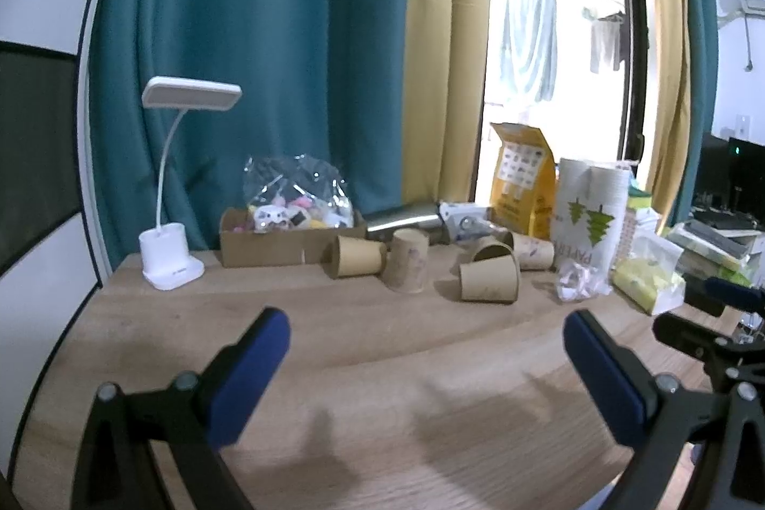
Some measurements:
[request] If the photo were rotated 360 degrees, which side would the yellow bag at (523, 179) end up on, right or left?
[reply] Right
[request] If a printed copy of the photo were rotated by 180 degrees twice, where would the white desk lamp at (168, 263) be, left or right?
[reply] Left
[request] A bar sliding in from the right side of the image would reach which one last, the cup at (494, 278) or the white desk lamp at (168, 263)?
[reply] The white desk lamp
